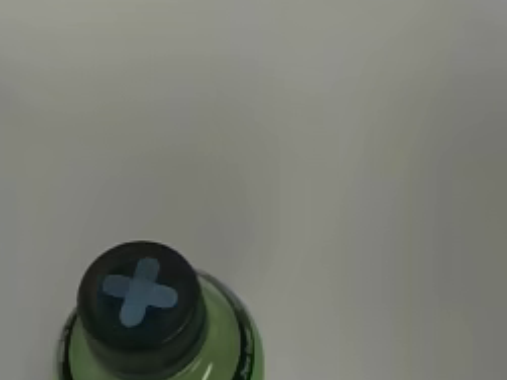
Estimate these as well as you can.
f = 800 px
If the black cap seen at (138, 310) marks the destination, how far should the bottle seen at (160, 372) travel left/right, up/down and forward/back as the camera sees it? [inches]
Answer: 0.1 in to the left, 0.7 in up and 0.4 in back
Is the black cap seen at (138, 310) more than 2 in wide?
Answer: no
